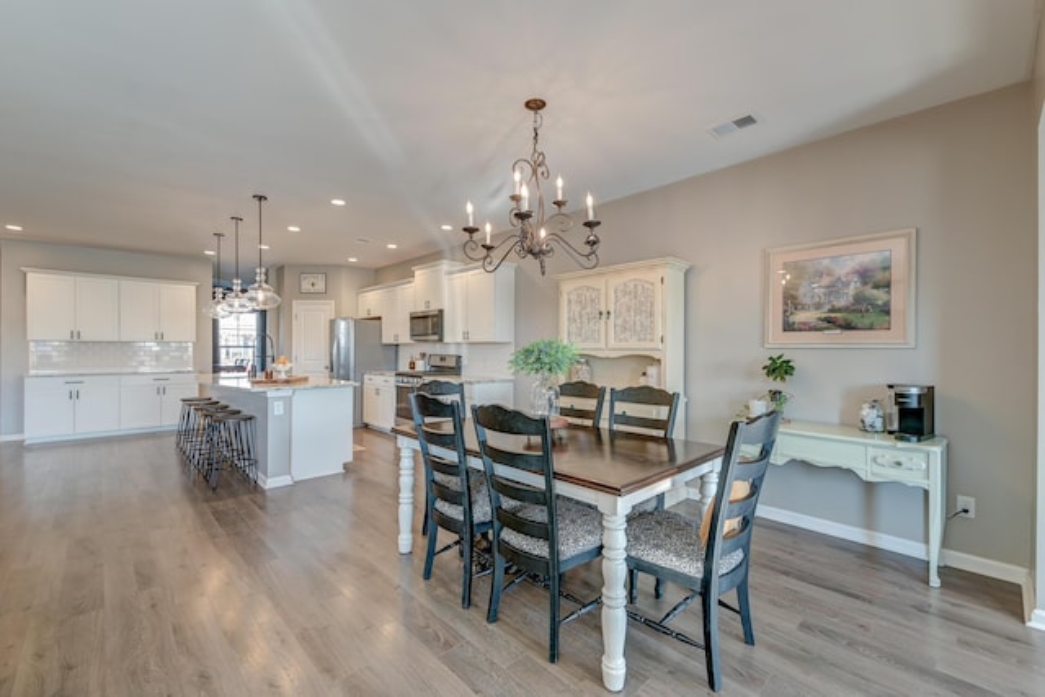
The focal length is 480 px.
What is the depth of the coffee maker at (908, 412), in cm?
273.8
